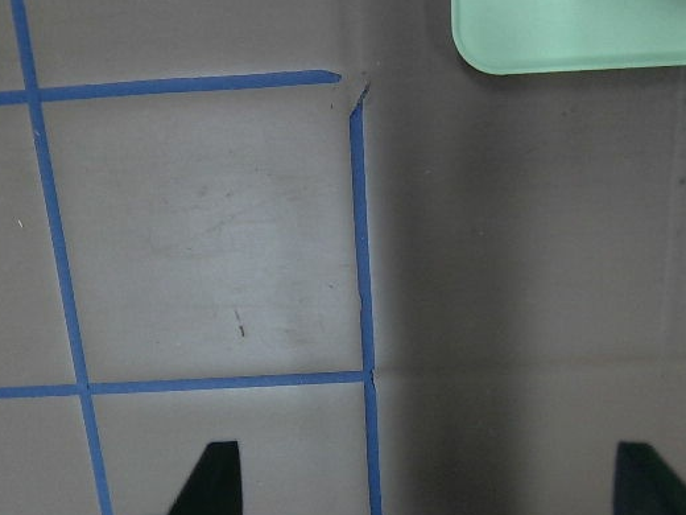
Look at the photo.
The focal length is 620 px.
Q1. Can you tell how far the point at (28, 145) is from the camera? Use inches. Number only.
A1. 18.9

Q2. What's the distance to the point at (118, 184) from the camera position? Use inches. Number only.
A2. 19.0

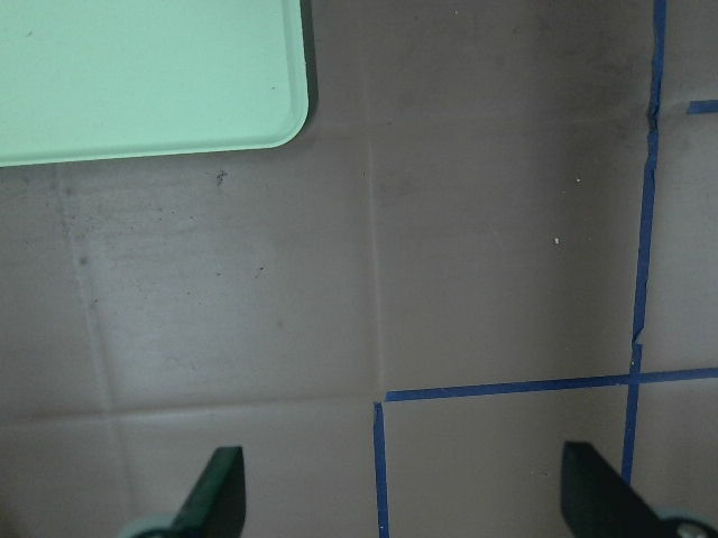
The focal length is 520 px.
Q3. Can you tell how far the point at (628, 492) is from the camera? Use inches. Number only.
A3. 4.6

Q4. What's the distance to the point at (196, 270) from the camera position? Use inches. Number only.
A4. 17.1

